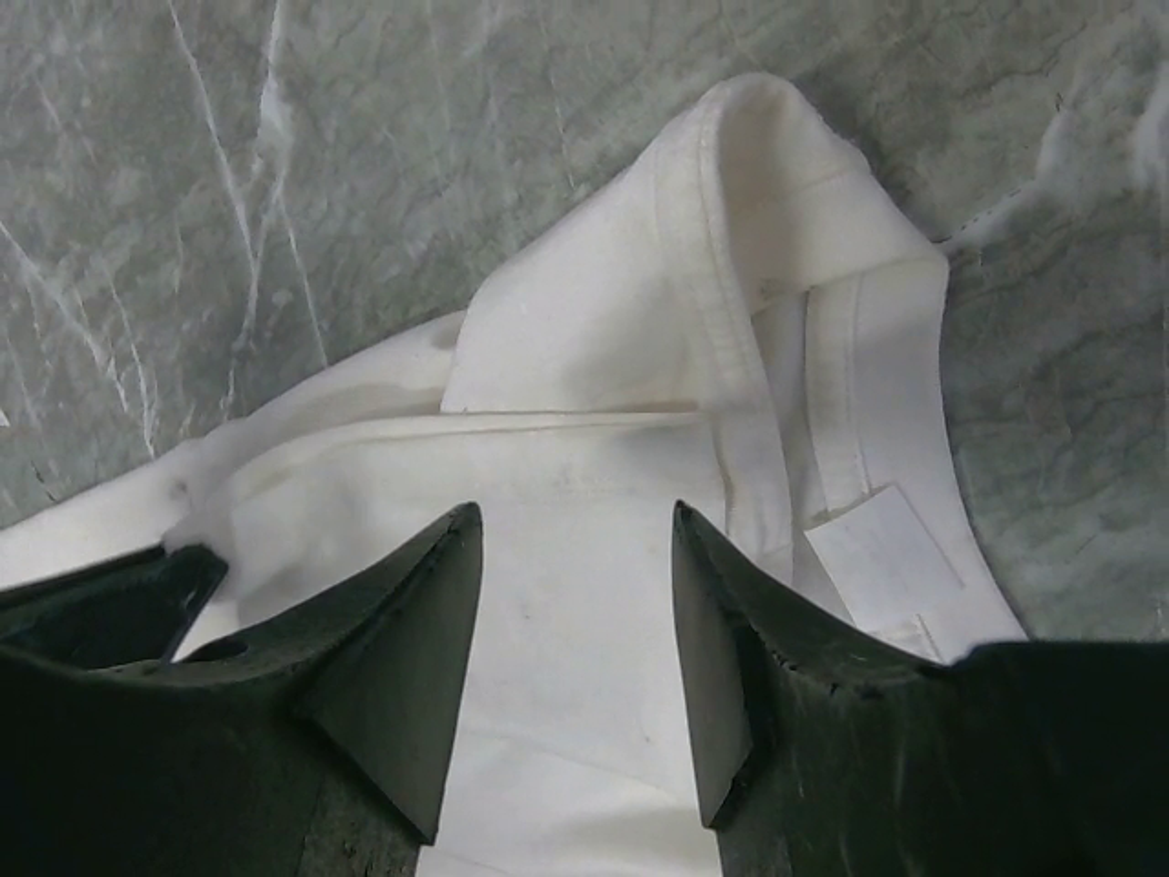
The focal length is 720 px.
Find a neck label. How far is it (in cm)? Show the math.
Position in the image: (881, 549)
Edges: (854, 509), (916, 616)
Size in pixels = √((916 − 854)² + (616 − 509)²) = 124 px
Physical size ≈ 3.1 cm
Distance from the camera = focal length × physical size / size in pixels = 720 × 3.1 / 124 = 18.0 cm
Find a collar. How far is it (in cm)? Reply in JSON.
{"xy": [731, 329], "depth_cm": 14.6}
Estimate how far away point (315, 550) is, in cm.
22.3
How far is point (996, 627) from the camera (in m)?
0.17
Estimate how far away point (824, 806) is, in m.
0.06
